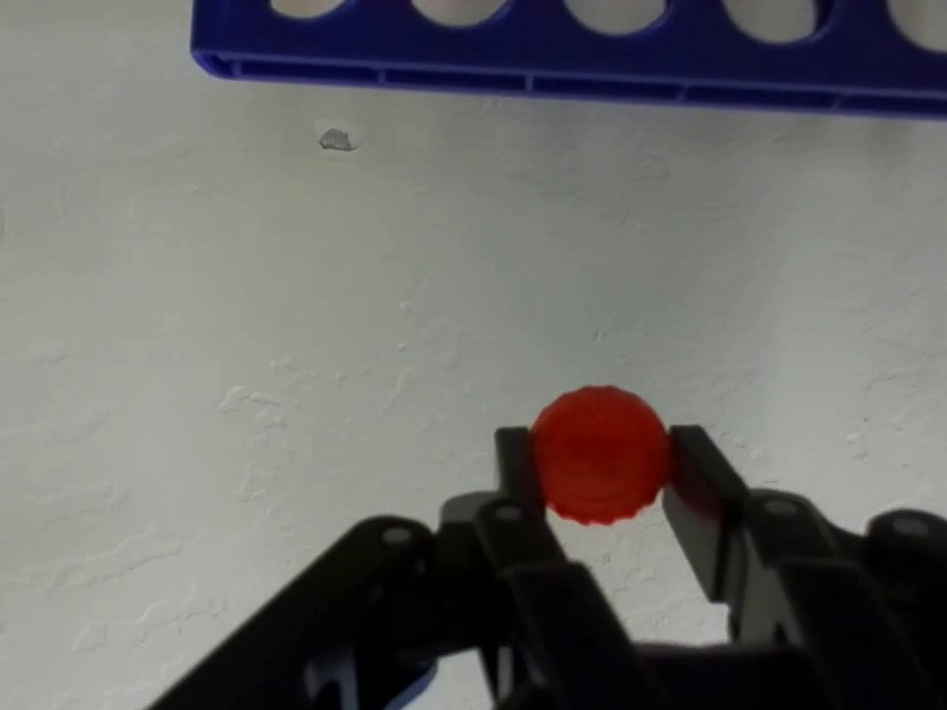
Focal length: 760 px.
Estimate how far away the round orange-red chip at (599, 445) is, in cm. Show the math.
Real span ≈ 2.8 cm
Opposite edges: (584, 388), (619, 519)
Apparent span = √((619 − 584)² + (519 − 388)²) = 136 px
Depth = focal length × real span ÷ apparent span = 760 × 2.8 ÷ 136 = 15.6 cm
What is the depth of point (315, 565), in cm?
11.4
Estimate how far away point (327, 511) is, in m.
0.316
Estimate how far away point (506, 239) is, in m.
0.318
